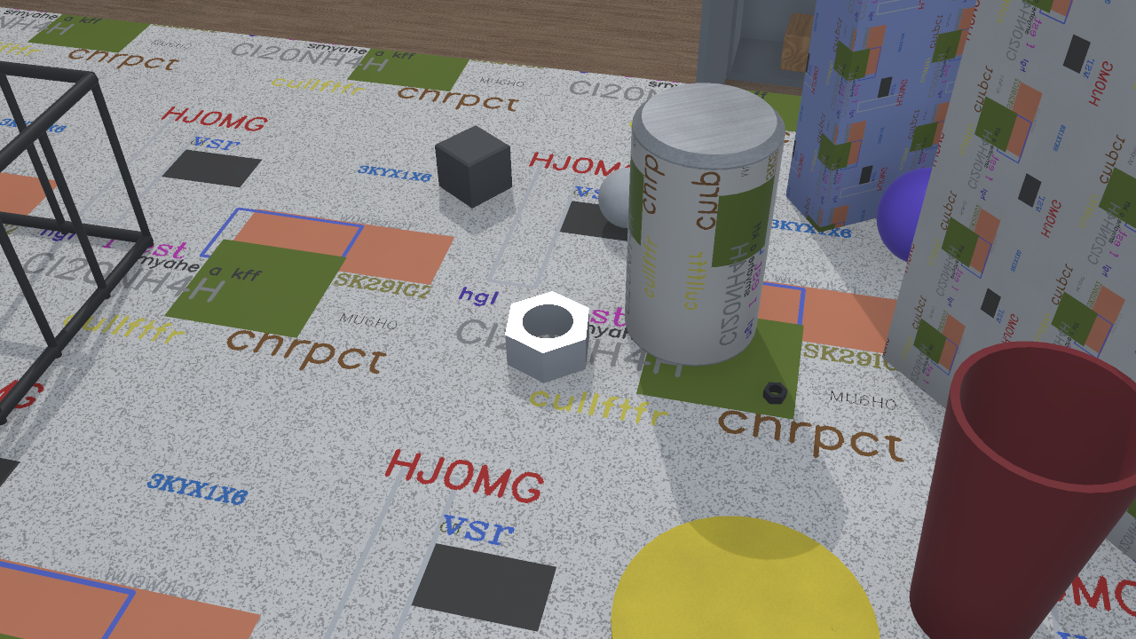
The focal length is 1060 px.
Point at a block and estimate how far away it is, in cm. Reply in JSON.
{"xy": [474, 166], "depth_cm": 59.7}
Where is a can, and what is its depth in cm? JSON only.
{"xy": [699, 220], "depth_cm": 45.4}
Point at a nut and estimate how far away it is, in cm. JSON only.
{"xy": [775, 389], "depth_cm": 50.3}
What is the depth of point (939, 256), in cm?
46.1
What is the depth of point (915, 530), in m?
0.444
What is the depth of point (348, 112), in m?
0.694
